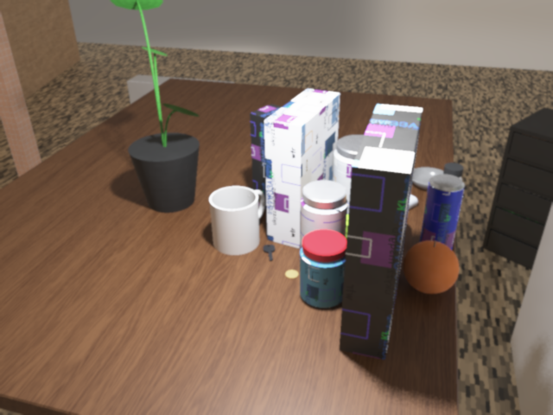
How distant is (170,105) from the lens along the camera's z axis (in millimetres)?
874

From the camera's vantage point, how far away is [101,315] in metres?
0.744

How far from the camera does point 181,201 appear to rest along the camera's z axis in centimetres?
97.6

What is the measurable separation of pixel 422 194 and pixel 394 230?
1.644 feet

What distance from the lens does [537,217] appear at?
2139 mm

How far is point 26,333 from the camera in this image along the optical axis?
2.343 feet

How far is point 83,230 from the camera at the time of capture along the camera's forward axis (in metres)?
0.936

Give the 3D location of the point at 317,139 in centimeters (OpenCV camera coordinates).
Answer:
(6.7, -11.1, 84.1)

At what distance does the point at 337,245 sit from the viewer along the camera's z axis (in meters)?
0.716

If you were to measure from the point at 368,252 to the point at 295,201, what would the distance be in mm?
263

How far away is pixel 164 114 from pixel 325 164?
69.1 cm

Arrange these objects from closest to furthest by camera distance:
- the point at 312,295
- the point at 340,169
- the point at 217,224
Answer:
the point at 312,295, the point at 217,224, the point at 340,169

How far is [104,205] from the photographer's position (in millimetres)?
1012

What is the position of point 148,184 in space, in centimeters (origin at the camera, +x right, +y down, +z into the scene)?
(-23.6, -4.2, 94.9)

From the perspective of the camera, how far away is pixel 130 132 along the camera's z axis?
132.8cm

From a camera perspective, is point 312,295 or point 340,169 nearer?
point 312,295

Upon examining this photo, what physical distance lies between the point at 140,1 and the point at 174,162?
297mm

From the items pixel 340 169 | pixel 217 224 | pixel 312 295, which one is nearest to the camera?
pixel 312 295

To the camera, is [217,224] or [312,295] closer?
[312,295]

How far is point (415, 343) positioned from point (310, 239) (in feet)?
0.649

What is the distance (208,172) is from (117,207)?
219mm

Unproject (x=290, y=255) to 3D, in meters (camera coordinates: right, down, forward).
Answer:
(0.024, 0.080, 0.862)
